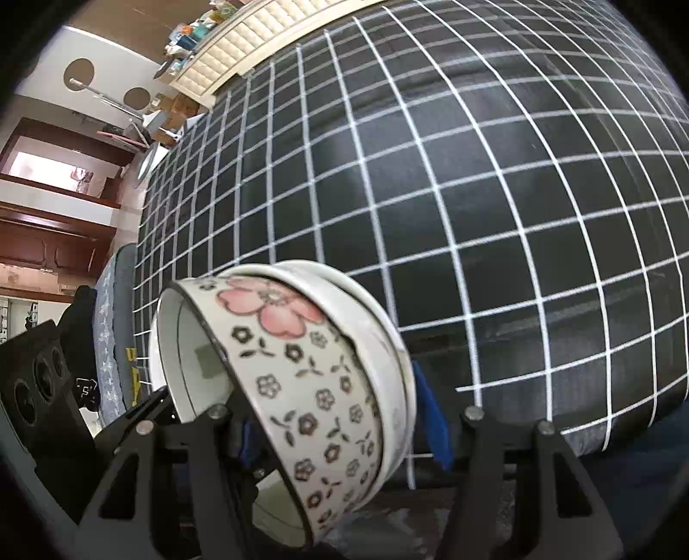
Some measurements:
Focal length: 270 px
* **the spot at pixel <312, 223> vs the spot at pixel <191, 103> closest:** spot at pixel <312, 223>
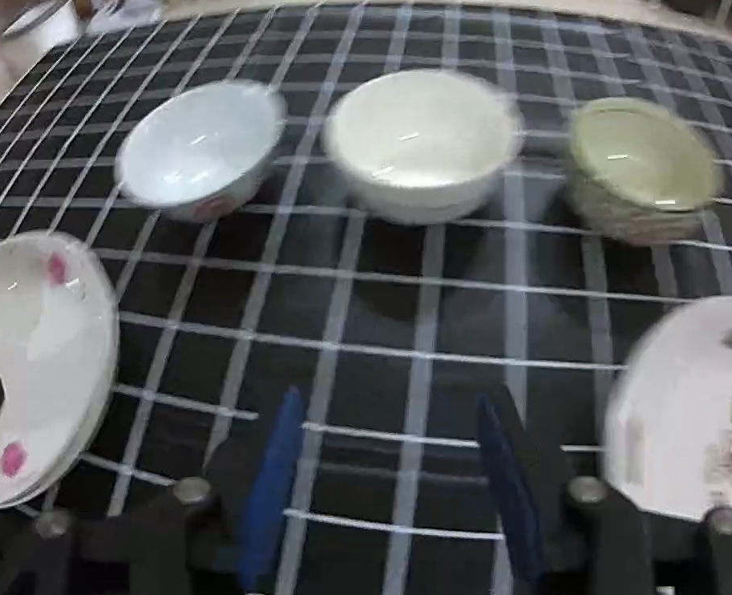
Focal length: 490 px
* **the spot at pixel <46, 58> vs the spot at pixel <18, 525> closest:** spot at pixel <18, 525>
